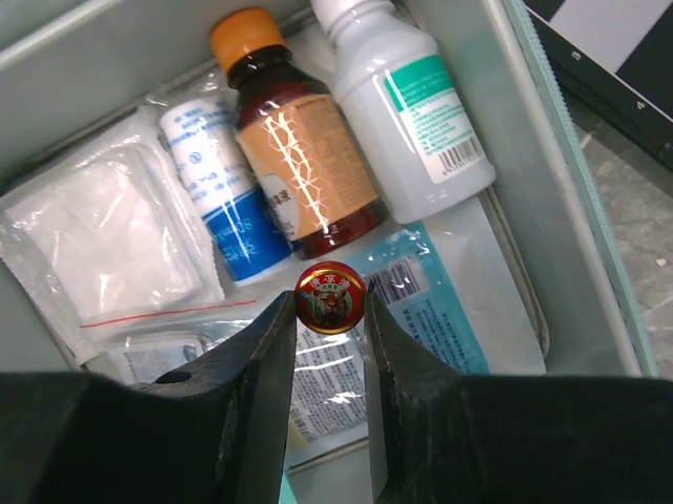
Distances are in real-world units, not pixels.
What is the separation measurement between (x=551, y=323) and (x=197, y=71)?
0.202m

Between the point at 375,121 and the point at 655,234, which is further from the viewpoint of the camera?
the point at 655,234

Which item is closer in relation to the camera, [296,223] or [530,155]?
[530,155]

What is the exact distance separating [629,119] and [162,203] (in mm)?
212

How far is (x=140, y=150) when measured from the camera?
18.8cm

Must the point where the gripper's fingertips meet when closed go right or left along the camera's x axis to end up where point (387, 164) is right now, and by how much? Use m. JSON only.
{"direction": "right", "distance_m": 0.022}

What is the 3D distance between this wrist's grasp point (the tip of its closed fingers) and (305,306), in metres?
0.011

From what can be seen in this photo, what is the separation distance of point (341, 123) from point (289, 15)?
0.055 m

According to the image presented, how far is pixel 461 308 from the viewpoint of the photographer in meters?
0.191

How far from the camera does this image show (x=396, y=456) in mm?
58

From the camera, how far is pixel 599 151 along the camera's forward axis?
0.199 meters

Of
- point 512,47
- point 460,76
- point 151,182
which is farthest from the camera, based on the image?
point 151,182

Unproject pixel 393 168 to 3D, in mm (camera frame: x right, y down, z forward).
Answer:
(19, -32, 161)

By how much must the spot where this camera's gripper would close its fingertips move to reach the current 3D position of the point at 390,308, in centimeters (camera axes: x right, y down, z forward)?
(2.7, 0.9, 4.5)

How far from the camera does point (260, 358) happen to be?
85 mm

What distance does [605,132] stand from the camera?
0.197m

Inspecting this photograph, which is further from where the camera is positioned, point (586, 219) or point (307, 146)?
point (307, 146)

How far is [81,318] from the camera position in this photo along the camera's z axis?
7.96 inches

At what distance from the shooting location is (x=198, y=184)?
177mm

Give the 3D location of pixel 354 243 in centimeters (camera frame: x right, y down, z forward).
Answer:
(0.5, -0.3, 19.9)

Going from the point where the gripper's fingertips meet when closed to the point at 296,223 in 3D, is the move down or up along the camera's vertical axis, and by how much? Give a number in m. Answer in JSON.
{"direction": "up", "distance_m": 0.029}

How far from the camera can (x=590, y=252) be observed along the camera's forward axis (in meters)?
0.128

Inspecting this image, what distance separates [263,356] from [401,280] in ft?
0.381

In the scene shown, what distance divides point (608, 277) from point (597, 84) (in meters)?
0.096

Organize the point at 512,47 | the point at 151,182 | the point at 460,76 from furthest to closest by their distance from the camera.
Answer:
1. the point at 151,182
2. the point at 460,76
3. the point at 512,47

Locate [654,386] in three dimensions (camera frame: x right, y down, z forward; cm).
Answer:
(2.5, 1.1, 3.3)

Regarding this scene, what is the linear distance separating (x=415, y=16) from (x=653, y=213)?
15.3 cm
